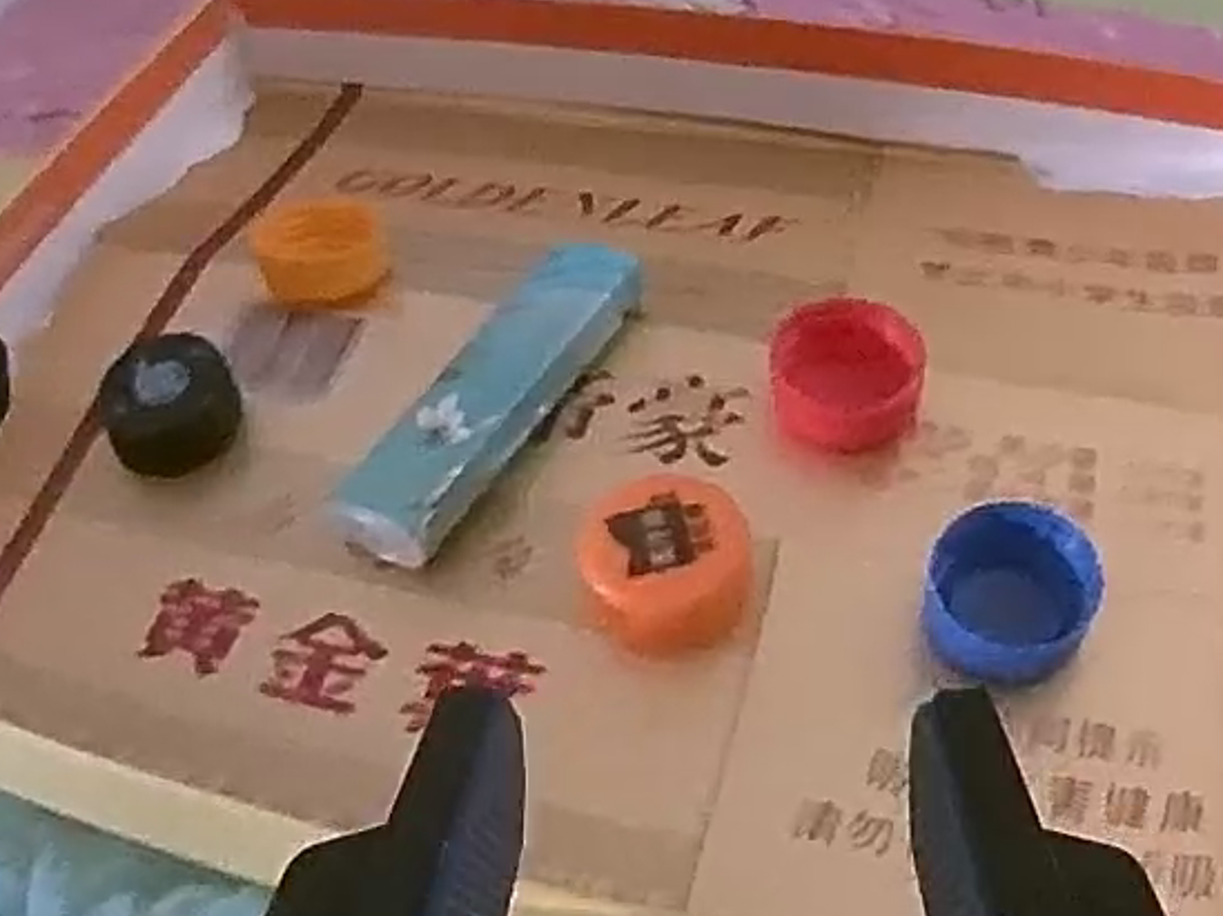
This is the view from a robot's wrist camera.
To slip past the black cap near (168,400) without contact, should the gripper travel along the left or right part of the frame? right
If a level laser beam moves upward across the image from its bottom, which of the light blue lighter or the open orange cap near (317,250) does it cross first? the light blue lighter
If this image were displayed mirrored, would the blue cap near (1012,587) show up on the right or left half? left
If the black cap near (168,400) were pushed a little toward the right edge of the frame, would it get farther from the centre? no
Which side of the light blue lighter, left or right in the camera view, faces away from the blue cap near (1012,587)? left
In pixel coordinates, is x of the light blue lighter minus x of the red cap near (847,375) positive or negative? negative
